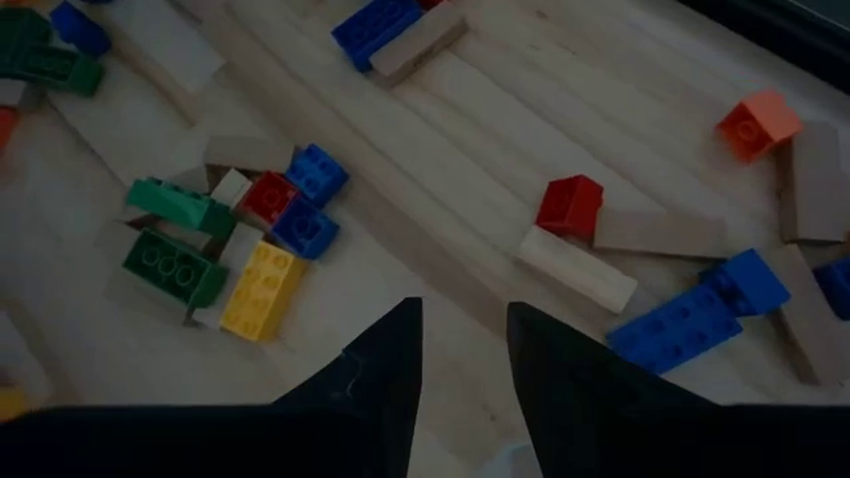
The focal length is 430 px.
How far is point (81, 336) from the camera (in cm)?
33.1
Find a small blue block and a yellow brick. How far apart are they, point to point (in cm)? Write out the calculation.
Small blue block: at (306, 230), depth ≈ 30.3 cm
Yellow brick: at (272, 272), depth ≈ 29.5 cm
Difference across the image ≈ 3.6 cm
Depth difference = 30.3 − 29.5 = 0.8 cm
Straight-line distance = √(difference across the image² + depth difference²) = √(3.6² + 0.8²) = 3.7 cm
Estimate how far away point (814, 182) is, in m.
0.257
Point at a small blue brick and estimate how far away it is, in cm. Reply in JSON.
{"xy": [81, 32], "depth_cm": 37.3}
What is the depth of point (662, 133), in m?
0.293
